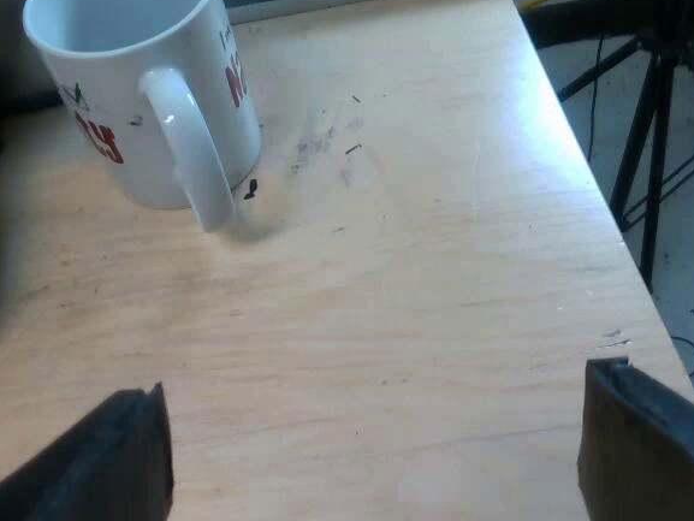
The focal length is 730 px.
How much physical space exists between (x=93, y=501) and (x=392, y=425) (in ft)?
0.698

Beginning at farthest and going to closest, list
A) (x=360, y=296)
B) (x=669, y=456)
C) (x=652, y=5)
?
(x=652, y=5), (x=360, y=296), (x=669, y=456)

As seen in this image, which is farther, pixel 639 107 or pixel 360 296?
pixel 639 107

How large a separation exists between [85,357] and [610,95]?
137.4cm

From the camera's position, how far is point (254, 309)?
0.325 metres

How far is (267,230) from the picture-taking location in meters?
0.351

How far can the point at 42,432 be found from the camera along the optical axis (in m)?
0.303

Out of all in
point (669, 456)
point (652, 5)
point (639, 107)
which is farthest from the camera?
point (652, 5)

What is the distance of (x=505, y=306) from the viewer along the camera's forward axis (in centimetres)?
31.2

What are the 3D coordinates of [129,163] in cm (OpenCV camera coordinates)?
(-9.9, -4.4, 33.7)

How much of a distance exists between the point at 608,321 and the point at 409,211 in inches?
4.03

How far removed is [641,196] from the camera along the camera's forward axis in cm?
117.5

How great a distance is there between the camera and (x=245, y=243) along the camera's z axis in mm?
348

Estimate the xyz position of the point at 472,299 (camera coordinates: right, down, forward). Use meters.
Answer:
(0.054, 0.017, 0.316)

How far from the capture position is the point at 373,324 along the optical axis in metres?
0.314

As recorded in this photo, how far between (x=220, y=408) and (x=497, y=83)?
22.2 centimetres

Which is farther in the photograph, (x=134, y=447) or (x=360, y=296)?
(x=360, y=296)

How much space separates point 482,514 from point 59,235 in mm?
238

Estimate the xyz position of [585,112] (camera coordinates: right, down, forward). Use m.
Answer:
(0.469, -0.291, 1.451)

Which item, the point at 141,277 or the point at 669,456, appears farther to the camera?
the point at 141,277

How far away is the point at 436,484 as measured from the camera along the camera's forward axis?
0.272m

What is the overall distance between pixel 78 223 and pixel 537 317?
0.224m

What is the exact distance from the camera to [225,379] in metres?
0.307
